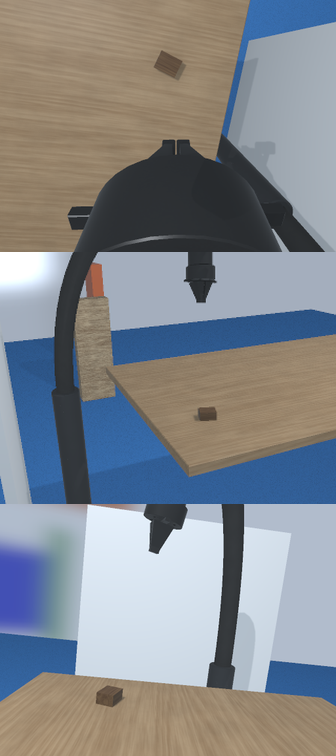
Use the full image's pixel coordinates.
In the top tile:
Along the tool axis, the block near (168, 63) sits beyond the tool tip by 12 in.
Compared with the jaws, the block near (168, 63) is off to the left.
